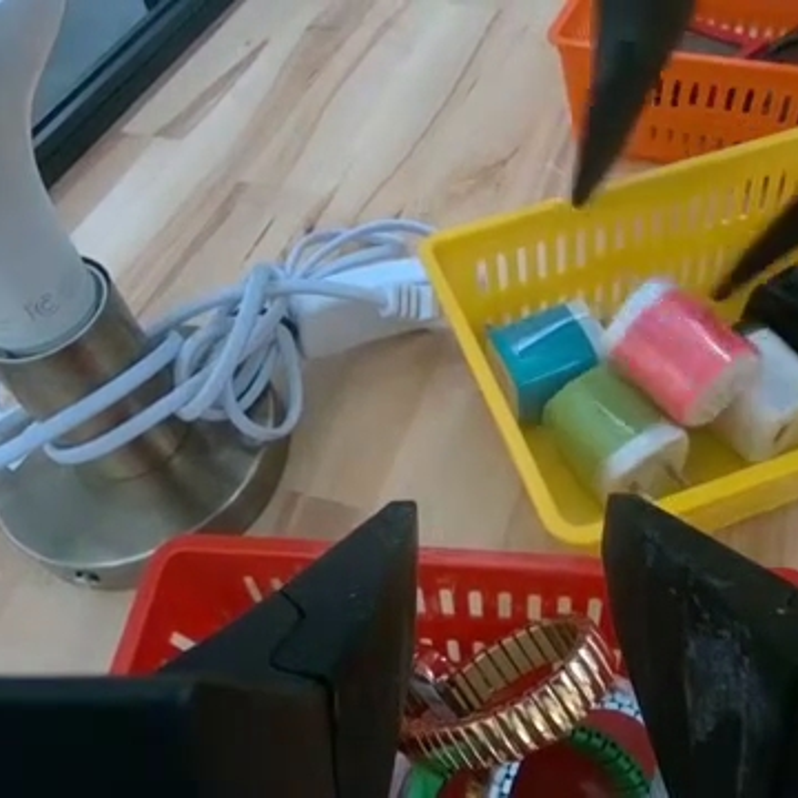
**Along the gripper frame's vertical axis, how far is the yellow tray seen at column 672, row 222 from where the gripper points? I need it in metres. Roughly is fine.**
0.03 up

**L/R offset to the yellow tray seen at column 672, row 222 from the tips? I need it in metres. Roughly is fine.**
0.06 right

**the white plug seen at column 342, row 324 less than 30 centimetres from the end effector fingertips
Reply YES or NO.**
YES

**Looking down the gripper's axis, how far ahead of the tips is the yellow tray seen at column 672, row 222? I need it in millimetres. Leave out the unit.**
154

